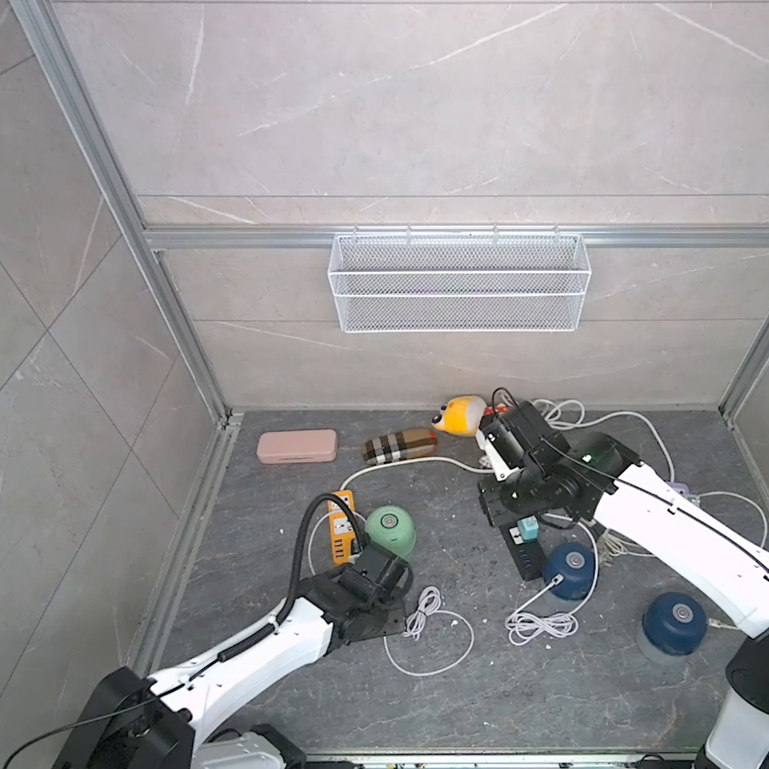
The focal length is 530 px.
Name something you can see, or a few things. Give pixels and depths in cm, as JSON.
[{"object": "pink rectangular case", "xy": [286, 445], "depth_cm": 115.4}, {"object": "white wire mesh basket", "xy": [514, 289], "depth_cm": 90.2}, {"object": "brown plaid pouch", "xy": [391, 446], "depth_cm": 112.2}]
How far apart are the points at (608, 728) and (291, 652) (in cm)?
52.8
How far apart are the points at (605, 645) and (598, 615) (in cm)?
5.0
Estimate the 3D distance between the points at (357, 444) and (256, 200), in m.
0.50
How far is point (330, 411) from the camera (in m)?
1.23
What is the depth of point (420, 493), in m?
1.09
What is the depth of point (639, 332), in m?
1.11
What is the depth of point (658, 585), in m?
0.96
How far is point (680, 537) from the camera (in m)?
0.49
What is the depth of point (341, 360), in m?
1.16
